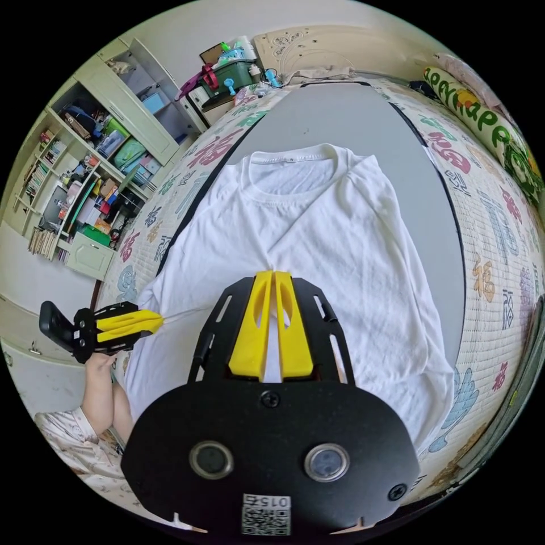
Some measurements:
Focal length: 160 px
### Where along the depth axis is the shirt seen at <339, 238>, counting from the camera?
Its depth is about 0.265 m.

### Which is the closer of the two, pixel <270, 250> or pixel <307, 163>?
Pixel <270, 250> is nearer the lens.

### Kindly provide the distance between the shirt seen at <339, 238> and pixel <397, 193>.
roughly 0.188 m

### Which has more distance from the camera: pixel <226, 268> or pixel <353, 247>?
Looks like pixel <226, 268>.

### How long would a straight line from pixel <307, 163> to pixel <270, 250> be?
The distance is about 0.278 m.

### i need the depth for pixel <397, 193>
Around 0.249 m.

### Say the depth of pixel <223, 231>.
0.370 m from the camera.

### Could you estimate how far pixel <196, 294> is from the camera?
0.327 m or so.

